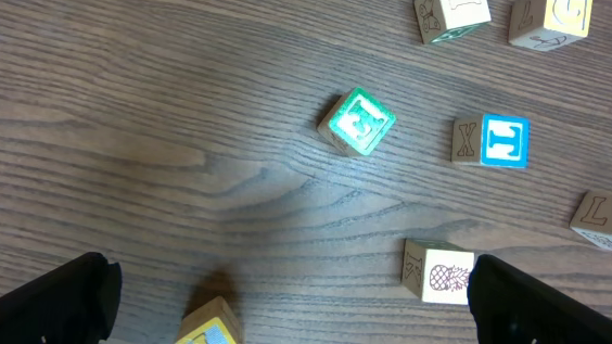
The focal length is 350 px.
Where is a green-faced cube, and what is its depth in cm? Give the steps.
Location: (357, 123)
Opposite edges: (334, 105), (378, 141)
Size in pixels = √((378 - 334)² + (141 - 105)²) = 57 px
Real size ≈ 3.2 cm
Distance from the camera = focal length · real size / size in pixels = 350 · 3.2 / 57 = 19.6 cm
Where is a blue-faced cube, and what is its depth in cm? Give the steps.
Location: (489, 136)
Opposite edges: (488, 165), (492, 115)
Size in pixels = √((492 - 488)² + (165 - 115)²) = 50 px
Real size ≈ 3.1 cm
Distance from the camera = focal length · real size / size in pixels = 350 · 3.1 / 50 = 21.7 cm
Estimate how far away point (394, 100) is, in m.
0.237
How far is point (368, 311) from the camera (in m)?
0.228
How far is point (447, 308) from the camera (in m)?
0.234
